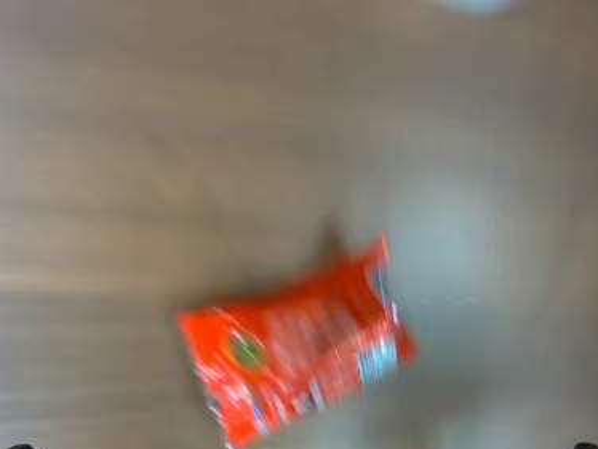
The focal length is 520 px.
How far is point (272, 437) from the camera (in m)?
0.399
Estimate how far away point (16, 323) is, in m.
0.307
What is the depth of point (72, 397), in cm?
33.2
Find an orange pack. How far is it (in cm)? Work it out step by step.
Location: (293, 349)
Opposite edges: (203, 385), (397, 310)
Span in the image = sqrt((397 - 203)**2 + (385 - 310)**2) = 208 px
Physical span ~ 14.0 cm
Distance from the camera = focal length * physical span / span in the image = 520 * 14.0 / 208 = 35.0 cm
